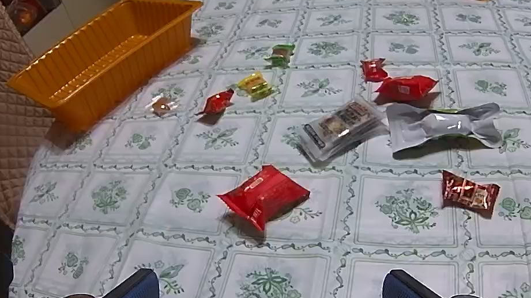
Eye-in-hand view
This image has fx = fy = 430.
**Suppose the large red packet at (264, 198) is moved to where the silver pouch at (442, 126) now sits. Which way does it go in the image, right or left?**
Right.

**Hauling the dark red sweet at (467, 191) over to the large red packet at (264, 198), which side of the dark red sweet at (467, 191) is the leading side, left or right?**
Left.

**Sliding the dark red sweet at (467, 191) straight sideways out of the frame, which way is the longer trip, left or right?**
Left.

